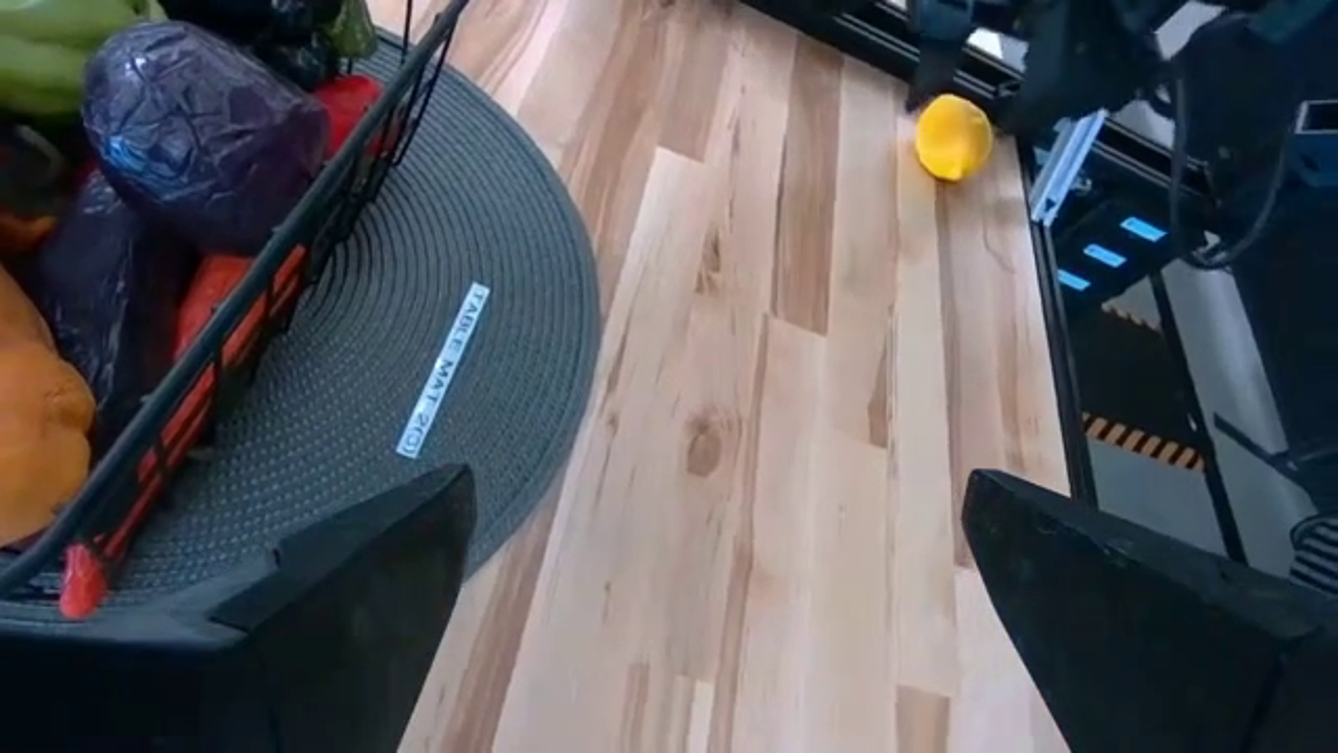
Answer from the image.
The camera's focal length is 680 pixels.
Input: If the camera had to dodge the yellow toy lemon, which way should it dodge, right or left?
Output: left
Input: Imagine wiping the image blank with a sideways stroke beginning at the left border. Does the yellow toy lemon vanish ahead of the centre point?
Output: no
